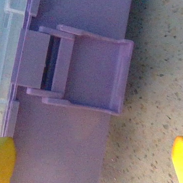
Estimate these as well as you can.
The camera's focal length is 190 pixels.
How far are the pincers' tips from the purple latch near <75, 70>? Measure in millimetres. about 47 mm
